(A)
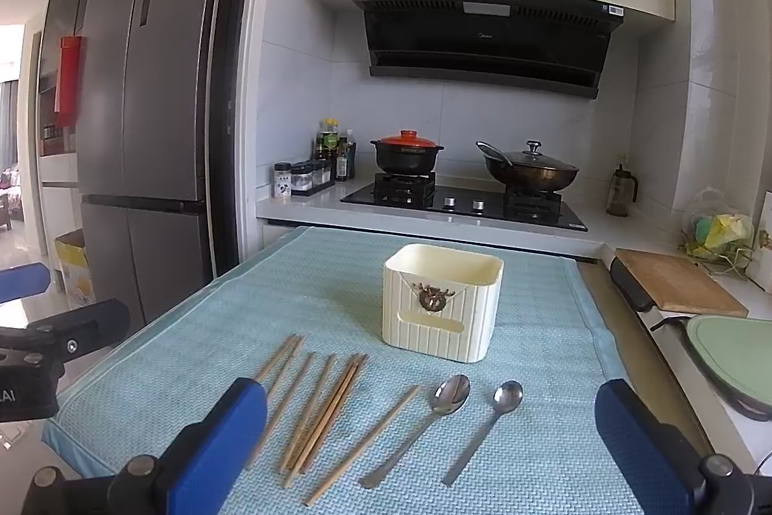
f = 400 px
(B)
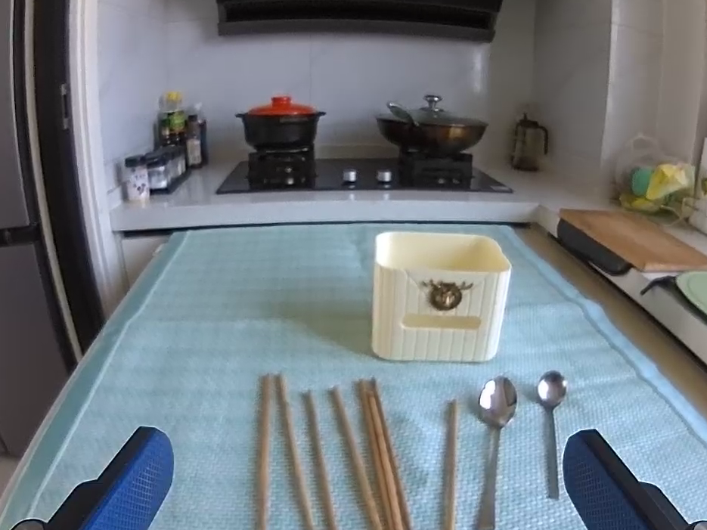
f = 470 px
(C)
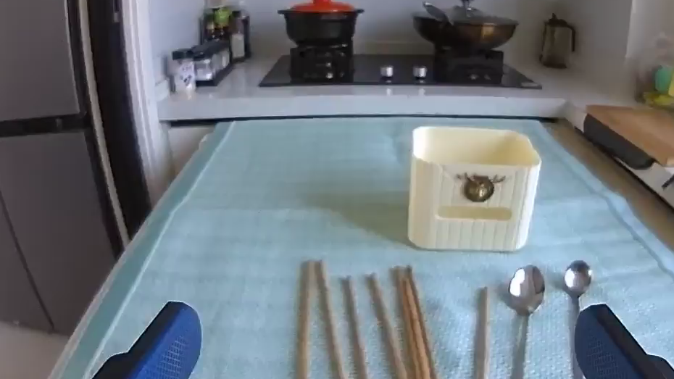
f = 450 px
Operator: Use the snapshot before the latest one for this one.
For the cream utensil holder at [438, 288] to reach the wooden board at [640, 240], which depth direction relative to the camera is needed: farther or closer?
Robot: farther
